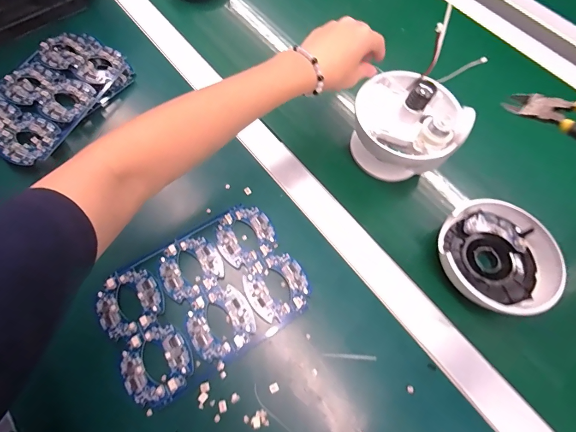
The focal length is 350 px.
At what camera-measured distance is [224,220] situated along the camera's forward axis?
390mm

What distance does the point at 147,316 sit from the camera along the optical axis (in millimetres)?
344

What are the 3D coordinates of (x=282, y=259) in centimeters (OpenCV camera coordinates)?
(-0.7, 4.6, 38.4)

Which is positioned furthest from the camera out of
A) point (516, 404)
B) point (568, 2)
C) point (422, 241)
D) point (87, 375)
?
point (568, 2)

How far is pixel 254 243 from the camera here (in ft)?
1.27

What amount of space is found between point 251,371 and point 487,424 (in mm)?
223

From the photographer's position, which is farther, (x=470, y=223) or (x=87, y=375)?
(x=470, y=223)

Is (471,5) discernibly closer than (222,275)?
No

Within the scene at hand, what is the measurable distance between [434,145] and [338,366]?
24.8 centimetres

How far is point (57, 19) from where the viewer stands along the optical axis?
48.5 cm

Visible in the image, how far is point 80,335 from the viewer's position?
1.108ft

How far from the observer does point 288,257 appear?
385 millimetres

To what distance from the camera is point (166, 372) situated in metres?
0.33

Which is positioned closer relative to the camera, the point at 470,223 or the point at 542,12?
the point at 470,223

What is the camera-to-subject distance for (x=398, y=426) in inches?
13.71

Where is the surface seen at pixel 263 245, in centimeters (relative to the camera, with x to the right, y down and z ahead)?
(-2.9, 3.1, 38.7)

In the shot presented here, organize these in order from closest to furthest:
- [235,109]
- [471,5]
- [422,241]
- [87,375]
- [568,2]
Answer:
1. [235,109]
2. [87,375]
3. [422,241]
4. [471,5]
5. [568,2]

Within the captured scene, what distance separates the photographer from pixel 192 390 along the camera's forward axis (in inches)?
13.10

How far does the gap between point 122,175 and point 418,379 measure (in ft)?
1.09

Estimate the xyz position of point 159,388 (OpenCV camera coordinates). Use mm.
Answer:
(-121, 159, 325)

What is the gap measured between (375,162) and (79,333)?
0.39 metres

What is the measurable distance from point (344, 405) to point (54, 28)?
0.64m

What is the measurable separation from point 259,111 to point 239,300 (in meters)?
0.19
